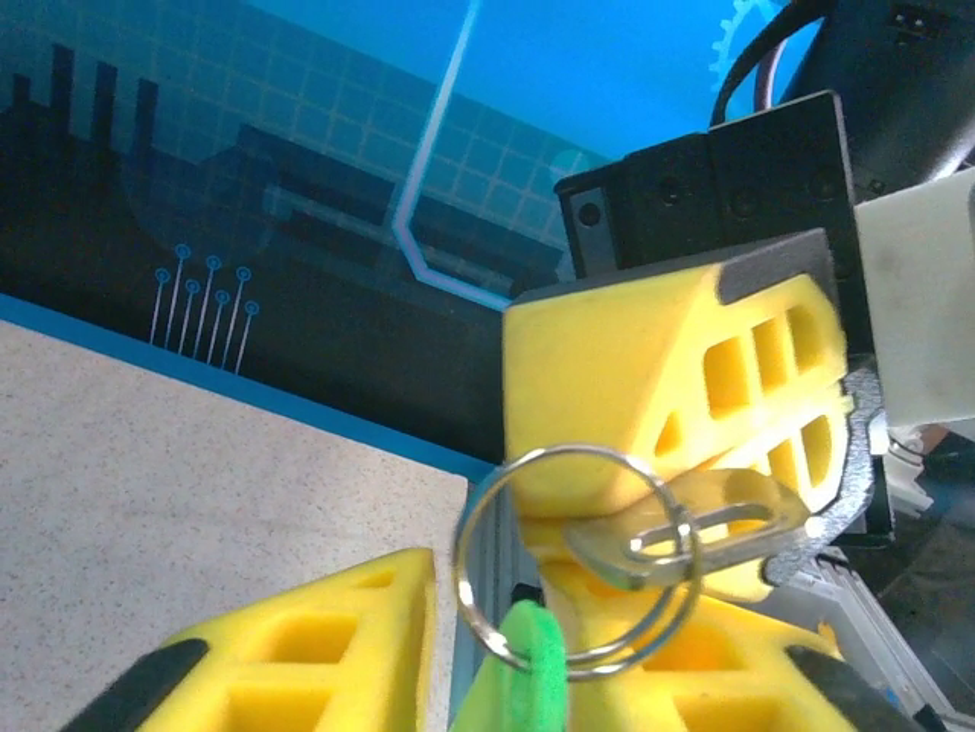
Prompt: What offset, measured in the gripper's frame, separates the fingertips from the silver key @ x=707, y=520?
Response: Right 24 millimeters, up 27 millimeters, back 15 millimeters.

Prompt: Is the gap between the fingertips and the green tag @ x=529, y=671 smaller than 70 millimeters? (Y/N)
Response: Y.

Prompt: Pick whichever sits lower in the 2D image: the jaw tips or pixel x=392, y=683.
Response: Pixel x=392, y=683.

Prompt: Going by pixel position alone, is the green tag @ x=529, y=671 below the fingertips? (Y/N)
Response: Y.

